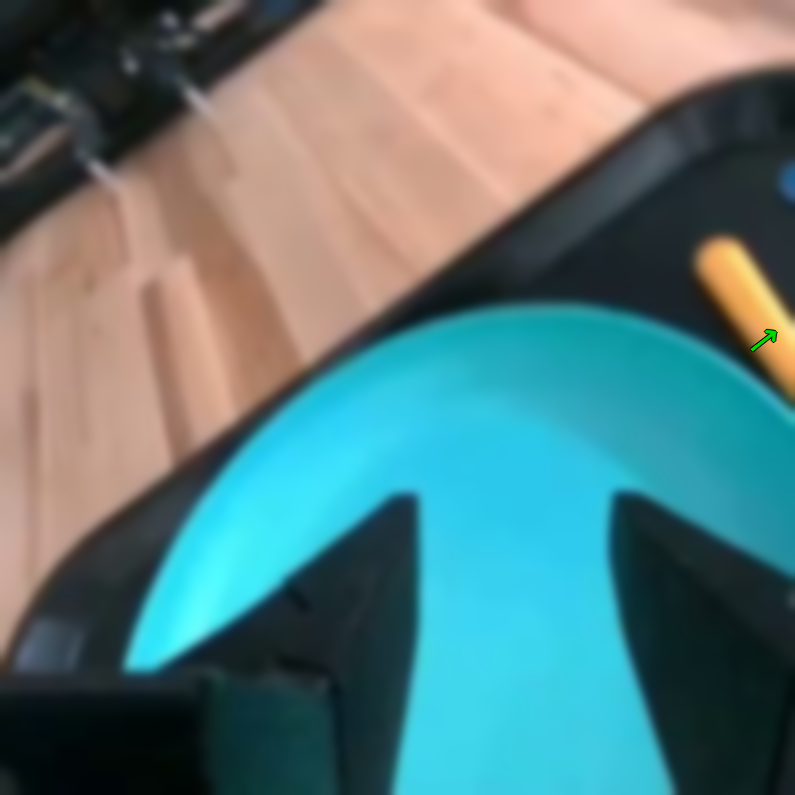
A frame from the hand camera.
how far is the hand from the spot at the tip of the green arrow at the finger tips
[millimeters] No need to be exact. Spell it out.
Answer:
one hundred eighty-seven millimetres
